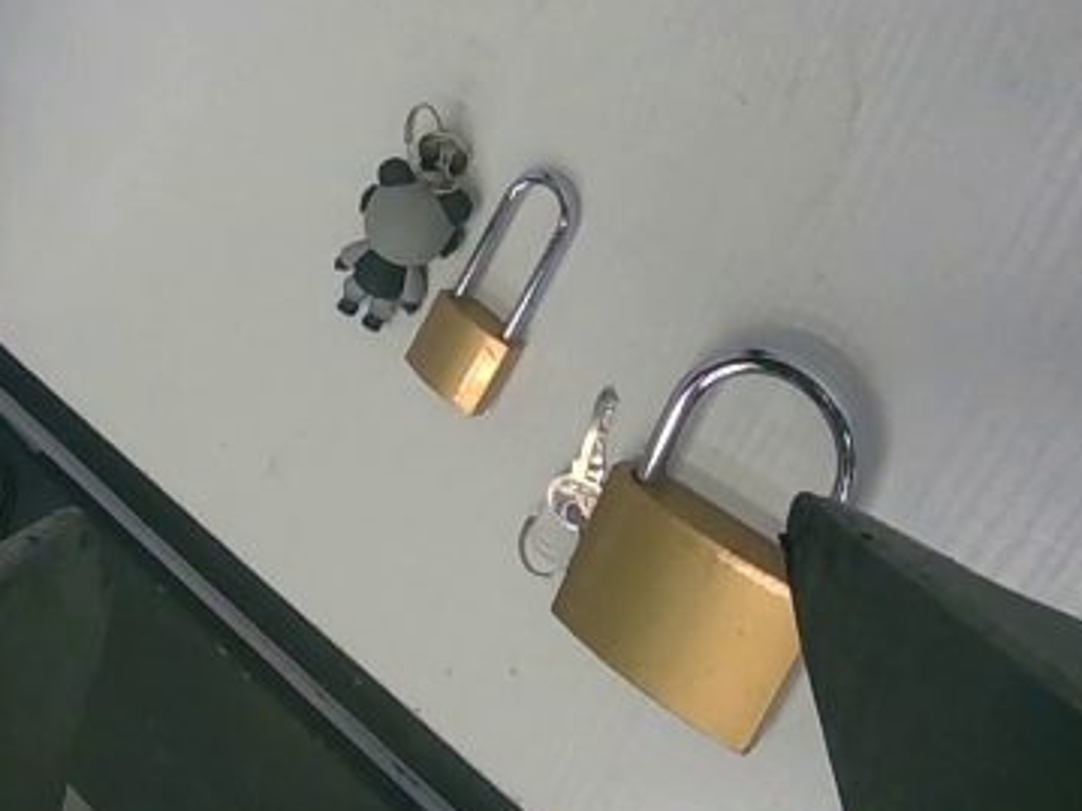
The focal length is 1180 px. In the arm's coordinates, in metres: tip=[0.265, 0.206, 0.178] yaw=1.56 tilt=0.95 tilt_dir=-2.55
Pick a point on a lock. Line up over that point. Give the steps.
Lock: at (462, 354)
Going straight down, the gripper lands at: (886, 376)
Offset right in the picture ≈ -0.120 m
Offset up in the picture ≈ -0.002 m
Picture right, in the arm's axes = (cos(yaw), sin(yaw)) = (cos(1.56), sin(1.56)) = (0.011, 1.000)
Picture up, in the arm's axes = (-sin(yaw), cos(yaw)) = (-1.000, 0.011)
Move = offset right · picture right + offset up · picture up = -0.120 · (0.011, 1.000) + (-0.002) · (-1.000, 0.011) = (0.001, -0.120) m
New position = tip + move = (0.265, 0.206) + (0.001, -0.120) = (0.266, 0.086) m
Length of the move = √(0.001² + (-0.120)²) = 0.120 m
Lined up before moving (within 0.02 m)? 0.120 ≥ 0.02, so no
